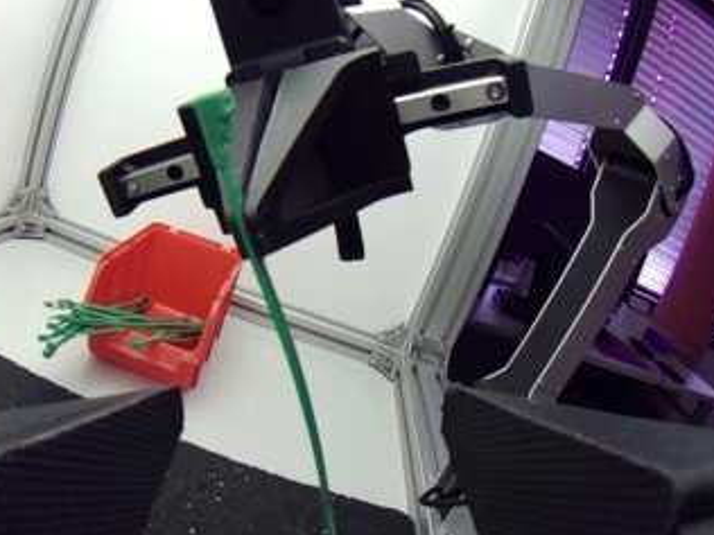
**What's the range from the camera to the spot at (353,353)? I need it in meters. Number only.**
0.816

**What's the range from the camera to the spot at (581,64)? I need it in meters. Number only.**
2.319

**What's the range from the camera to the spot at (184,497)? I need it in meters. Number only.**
0.387

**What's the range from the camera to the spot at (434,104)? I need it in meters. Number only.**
0.171

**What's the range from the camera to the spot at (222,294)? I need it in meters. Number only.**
0.555

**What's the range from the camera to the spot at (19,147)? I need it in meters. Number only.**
0.709

